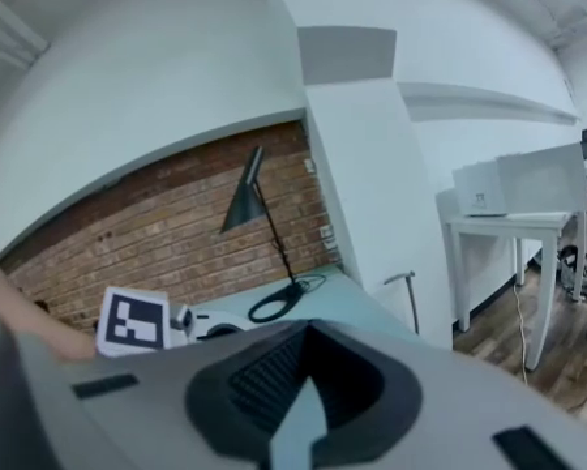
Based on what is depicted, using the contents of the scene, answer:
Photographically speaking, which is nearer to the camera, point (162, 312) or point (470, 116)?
point (162, 312)

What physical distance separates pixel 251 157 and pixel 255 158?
18 millimetres

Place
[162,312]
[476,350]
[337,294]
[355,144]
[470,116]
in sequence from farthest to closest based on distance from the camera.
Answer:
[470,116] → [476,350] → [355,144] → [337,294] → [162,312]

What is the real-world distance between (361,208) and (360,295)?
0.312 metres

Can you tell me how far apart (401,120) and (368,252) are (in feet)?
1.788

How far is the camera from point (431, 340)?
73.0cm

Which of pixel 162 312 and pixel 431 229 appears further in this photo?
pixel 431 229

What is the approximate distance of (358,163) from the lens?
64.3 centimetres

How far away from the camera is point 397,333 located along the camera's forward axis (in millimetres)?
308

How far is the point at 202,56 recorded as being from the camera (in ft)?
1.990

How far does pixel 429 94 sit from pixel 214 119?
110.2 centimetres

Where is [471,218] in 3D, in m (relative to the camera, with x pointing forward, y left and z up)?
(0.730, -0.865, 0.072)

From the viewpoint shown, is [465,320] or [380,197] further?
[465,320]

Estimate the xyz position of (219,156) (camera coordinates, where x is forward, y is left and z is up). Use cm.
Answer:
(78.4, 32.1, 33.4)

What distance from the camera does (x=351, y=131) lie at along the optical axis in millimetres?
631

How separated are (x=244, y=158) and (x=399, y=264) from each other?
30.19 inches

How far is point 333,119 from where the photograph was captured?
624 millimetres

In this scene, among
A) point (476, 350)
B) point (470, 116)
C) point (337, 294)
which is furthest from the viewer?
point (470, 116)

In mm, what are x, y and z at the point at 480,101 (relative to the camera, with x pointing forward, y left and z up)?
(835, -1301, 946)

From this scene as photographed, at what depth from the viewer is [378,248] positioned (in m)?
0.672

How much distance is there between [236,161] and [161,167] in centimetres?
34.9

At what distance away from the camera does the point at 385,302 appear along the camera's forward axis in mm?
692

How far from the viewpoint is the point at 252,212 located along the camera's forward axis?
536 mm
